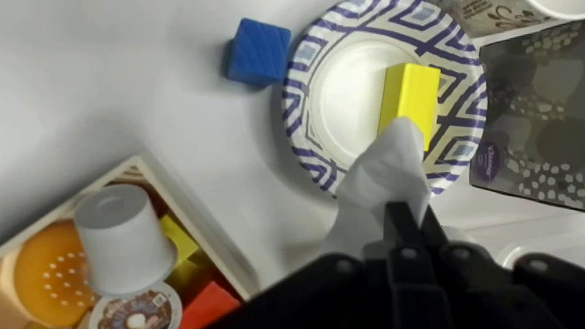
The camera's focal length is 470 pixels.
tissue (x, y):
x=382, y=170
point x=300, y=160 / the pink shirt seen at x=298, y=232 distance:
No pink shirt in this image.
